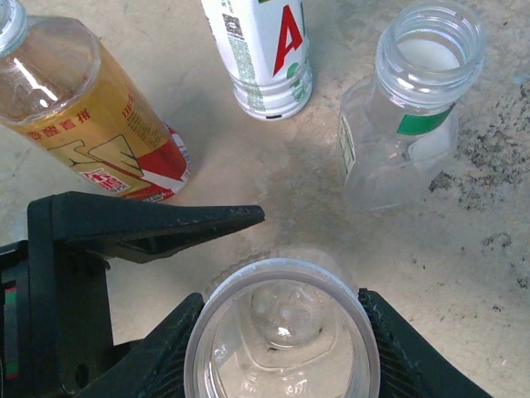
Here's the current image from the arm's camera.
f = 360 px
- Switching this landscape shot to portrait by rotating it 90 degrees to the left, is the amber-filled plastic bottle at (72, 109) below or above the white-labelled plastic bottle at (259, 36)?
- Below.
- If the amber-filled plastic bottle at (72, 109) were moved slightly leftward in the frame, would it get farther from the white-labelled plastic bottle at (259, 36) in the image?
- Yes.
